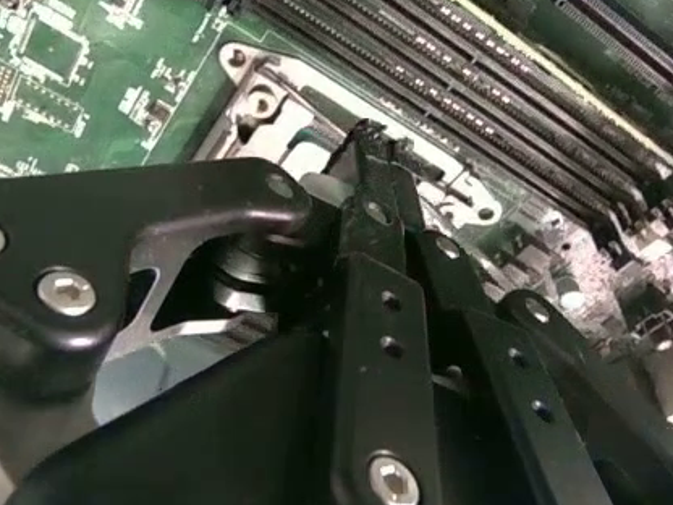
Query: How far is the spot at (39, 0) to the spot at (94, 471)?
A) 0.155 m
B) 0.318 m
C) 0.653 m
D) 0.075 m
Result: A
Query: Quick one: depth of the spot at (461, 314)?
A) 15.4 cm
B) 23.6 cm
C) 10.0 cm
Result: C
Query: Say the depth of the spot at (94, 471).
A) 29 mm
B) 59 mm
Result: B
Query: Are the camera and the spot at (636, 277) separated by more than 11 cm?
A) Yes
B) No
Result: A
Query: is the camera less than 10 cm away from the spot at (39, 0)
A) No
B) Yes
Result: A
